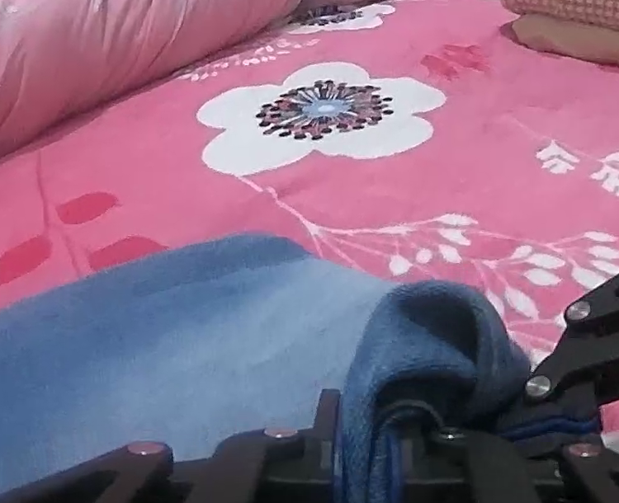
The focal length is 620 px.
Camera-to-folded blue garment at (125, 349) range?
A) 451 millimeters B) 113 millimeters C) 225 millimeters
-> C)
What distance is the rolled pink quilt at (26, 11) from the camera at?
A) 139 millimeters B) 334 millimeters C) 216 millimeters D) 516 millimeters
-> D)
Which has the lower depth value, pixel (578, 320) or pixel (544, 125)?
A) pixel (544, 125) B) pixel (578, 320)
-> B)
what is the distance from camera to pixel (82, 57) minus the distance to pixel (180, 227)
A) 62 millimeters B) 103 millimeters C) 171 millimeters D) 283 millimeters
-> C)
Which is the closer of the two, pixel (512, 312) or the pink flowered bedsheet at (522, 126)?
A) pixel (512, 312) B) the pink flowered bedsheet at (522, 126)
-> A)
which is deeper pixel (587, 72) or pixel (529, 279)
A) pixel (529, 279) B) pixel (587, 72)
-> B)
